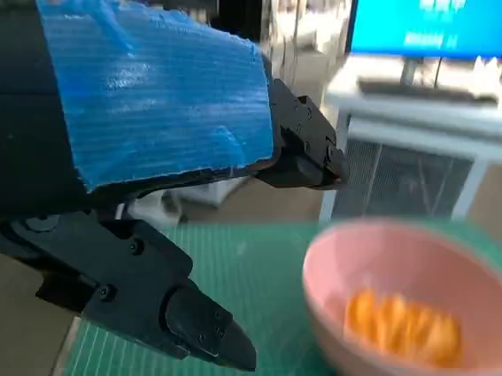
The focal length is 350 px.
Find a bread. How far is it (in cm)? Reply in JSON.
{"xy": [405, 323], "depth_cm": 32.1}
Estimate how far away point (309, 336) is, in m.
0.356
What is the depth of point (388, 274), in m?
0.387
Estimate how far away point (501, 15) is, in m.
0.984
